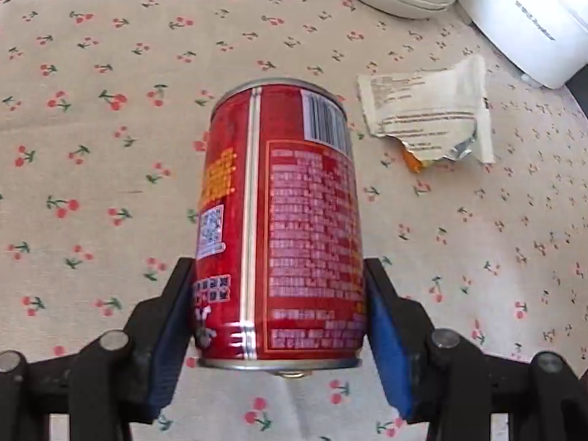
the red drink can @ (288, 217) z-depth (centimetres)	9.4
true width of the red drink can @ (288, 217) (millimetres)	46
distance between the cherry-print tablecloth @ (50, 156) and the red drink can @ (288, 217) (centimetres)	15.7
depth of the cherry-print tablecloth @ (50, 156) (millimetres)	182
